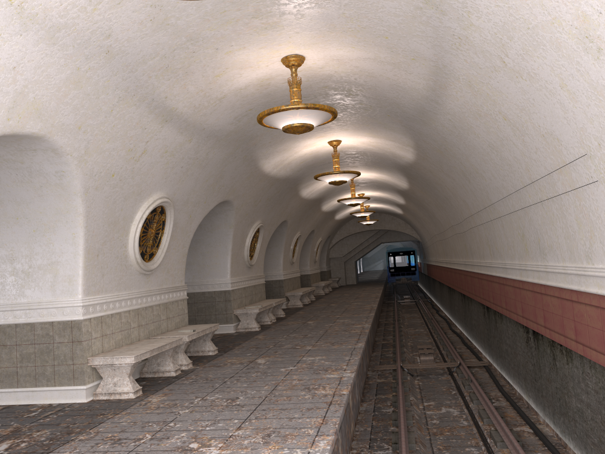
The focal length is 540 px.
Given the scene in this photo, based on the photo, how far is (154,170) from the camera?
7509mm

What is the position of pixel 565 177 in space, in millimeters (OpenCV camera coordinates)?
(2519, -476, 5138)

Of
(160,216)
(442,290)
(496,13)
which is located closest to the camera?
(496,13)

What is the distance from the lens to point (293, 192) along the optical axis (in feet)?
49.5

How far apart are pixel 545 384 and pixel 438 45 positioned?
4.98 meters

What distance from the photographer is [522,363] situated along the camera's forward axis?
8824mm

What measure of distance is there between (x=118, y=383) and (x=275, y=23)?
455 cm

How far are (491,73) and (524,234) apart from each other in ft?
9.84

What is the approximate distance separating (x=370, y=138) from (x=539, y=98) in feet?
21.1

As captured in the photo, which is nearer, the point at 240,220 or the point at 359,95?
the point at 359,95

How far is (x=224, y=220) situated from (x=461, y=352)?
668 centimetres

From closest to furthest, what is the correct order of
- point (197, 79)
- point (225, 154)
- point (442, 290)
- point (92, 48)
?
point (92, 48) < point (197, 79) < point (225, 154) < point (442, 290)

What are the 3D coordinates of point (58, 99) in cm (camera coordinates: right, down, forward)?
(-229, -120, 504)

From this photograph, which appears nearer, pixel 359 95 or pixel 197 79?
pixel 197 79

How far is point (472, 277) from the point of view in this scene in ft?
42.4

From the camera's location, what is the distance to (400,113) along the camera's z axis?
849 centimetres

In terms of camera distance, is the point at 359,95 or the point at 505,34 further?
the point at 359,95

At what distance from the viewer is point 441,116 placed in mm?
7493

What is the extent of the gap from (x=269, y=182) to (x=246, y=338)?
3.67 metres

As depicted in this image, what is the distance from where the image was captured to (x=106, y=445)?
15.4 feet

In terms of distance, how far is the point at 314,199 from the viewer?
59.0 feet

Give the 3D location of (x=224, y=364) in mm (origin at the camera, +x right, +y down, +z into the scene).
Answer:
(-1187, 2106, 8239)

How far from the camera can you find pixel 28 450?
4.70m
